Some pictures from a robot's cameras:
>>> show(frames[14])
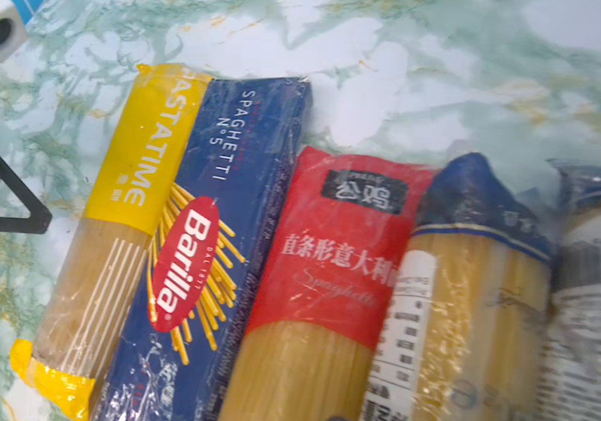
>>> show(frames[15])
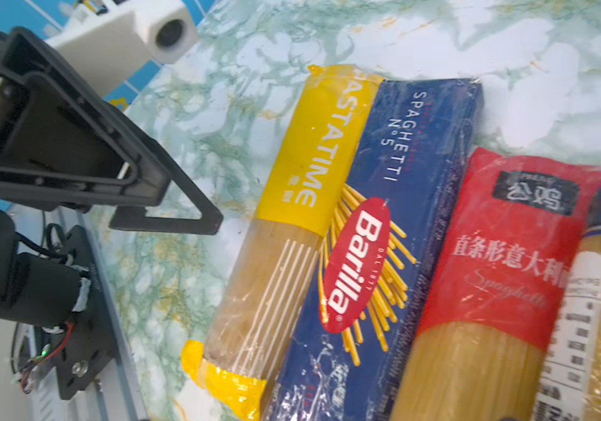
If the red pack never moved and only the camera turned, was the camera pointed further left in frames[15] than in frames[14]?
yes
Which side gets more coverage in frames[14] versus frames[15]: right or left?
right
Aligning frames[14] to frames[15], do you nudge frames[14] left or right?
right
